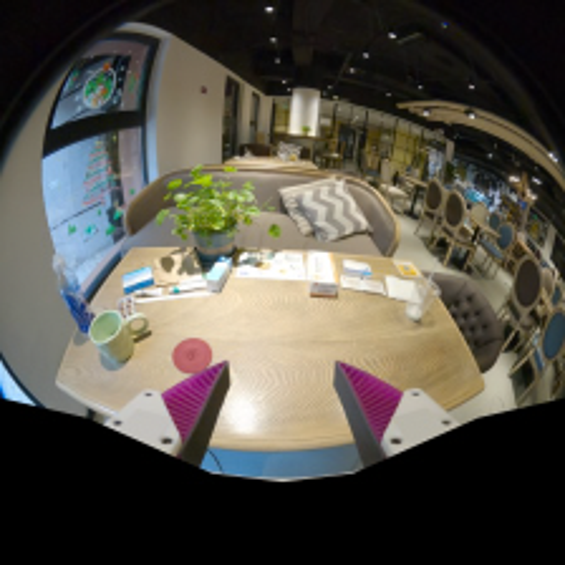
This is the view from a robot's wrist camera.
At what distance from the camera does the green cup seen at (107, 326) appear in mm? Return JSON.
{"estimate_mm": 390}
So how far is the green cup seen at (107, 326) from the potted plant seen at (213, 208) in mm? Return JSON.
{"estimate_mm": 420}
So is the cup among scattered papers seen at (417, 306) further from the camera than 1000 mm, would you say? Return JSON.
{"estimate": false}
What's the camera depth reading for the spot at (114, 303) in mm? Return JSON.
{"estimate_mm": 497}
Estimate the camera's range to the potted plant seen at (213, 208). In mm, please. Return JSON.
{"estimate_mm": 556}
